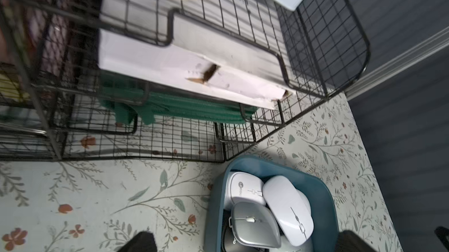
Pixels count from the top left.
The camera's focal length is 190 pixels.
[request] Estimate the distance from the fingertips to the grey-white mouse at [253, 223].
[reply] About 7.8 in
